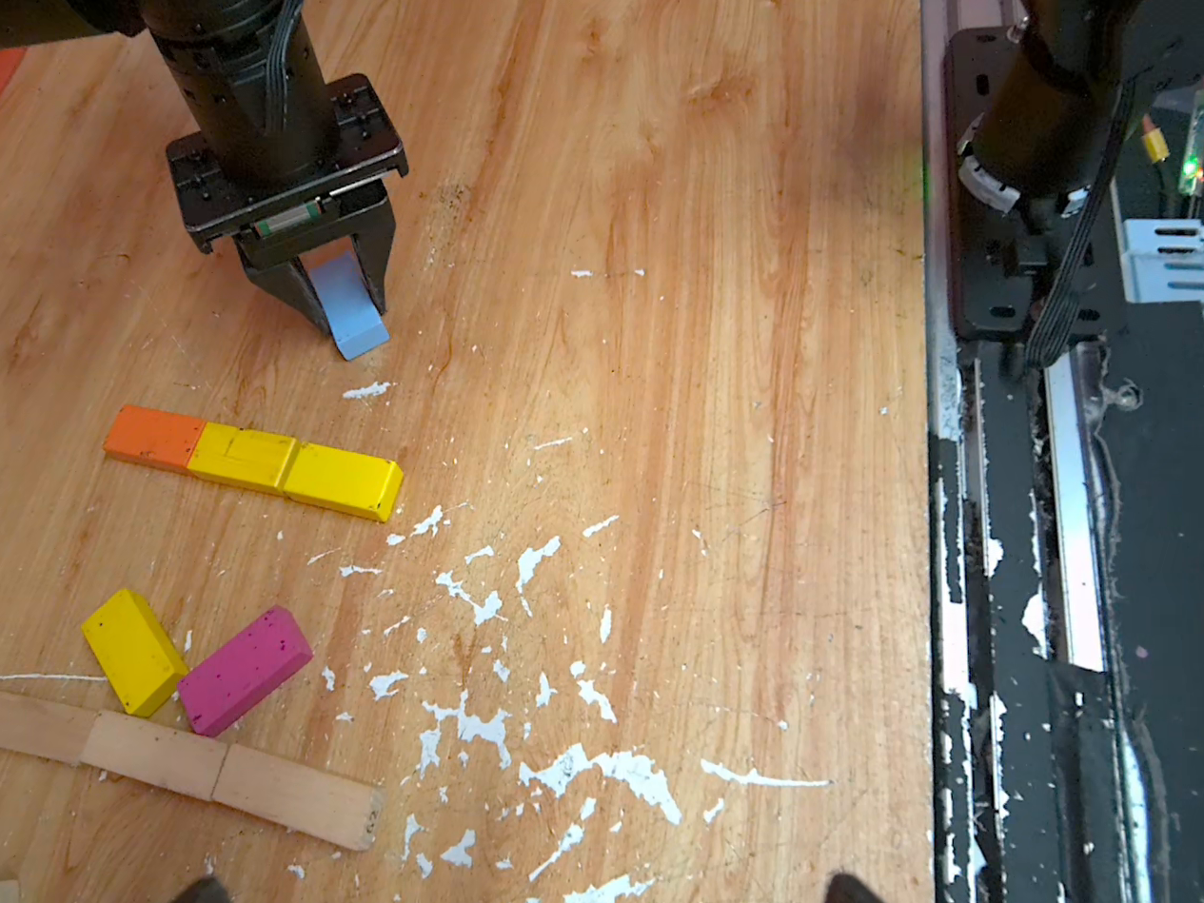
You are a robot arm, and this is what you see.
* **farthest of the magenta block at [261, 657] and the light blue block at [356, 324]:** The light blue block
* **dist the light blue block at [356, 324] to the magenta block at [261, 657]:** 7 inches
